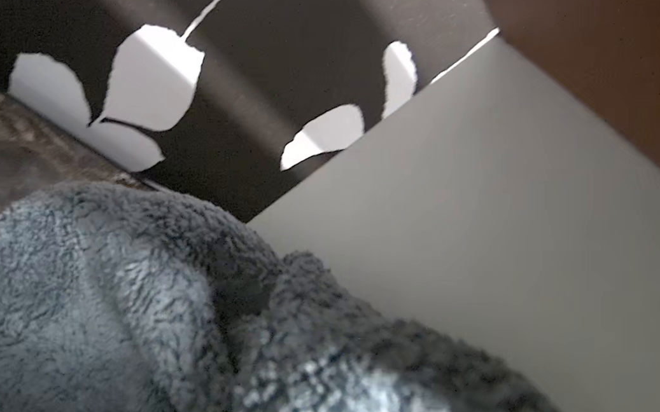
Question: How far off is pixel (40, 199) from whoever took this picture (centimetres)?
Answer: Approximately 11.9 cm.

Question: What depth does the camera see pixel (263, 34) at (centimetres)?
Answer: Approximately 32.4 cm.

Question: Between pixel (258, 88) and pixel (277, 70), what's the distance (centimetres)?
Answer: Approximately 2.1 cm.

Question: What's the depth of pixel (212, 137) in this frame (centimetres)?
Answer: Approximately 37.1 cm.

